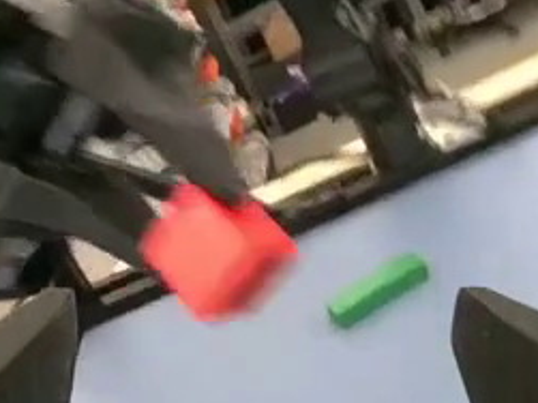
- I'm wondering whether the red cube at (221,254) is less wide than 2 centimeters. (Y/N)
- N
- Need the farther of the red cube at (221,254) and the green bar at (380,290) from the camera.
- The green bar
